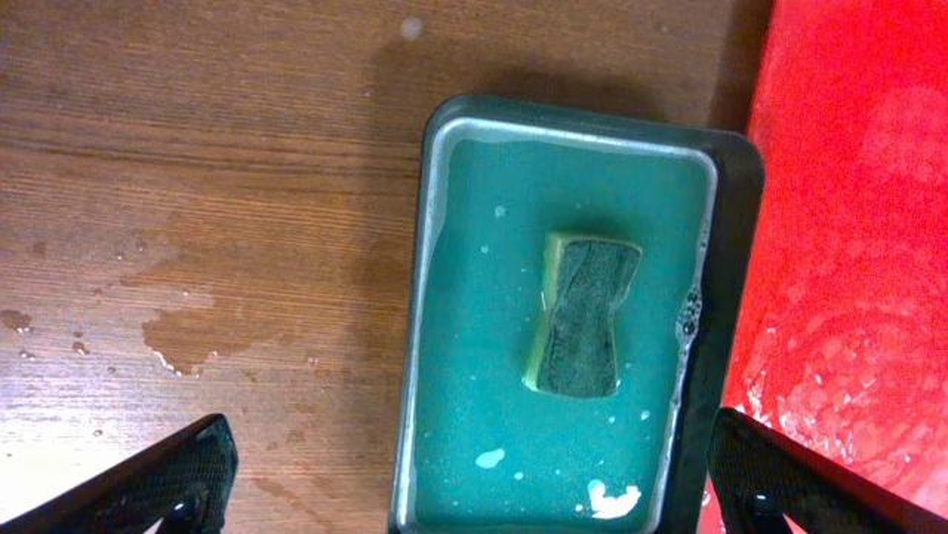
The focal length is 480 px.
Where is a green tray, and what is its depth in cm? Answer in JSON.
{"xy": [474, 497], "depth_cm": 30.2}
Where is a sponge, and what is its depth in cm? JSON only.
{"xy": [582, 315], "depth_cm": 28.1}
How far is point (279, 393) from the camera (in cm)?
28.4
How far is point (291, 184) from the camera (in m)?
0.270
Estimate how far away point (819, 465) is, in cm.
6.9
